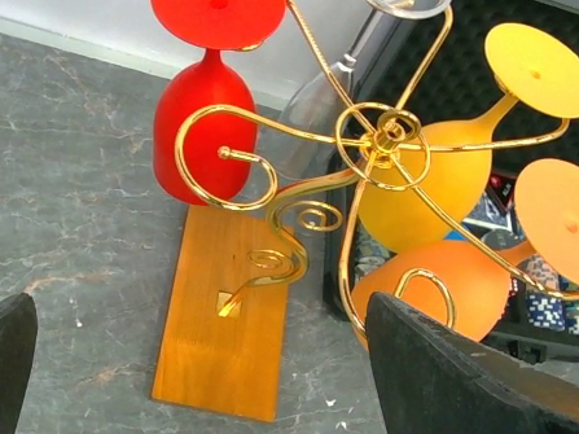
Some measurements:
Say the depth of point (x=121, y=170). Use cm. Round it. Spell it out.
Sixty-one centimetres.
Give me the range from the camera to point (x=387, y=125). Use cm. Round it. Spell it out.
Thirty-one centimetres.
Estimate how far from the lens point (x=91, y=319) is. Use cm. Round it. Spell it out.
Fifty-three centimetres.
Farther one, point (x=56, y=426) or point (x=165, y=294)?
Point (x=165, y=294).
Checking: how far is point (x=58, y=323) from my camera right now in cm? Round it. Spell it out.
Fifty-one centimetres.
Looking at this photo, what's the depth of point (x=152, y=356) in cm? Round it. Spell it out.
Fifty-three centimetres.
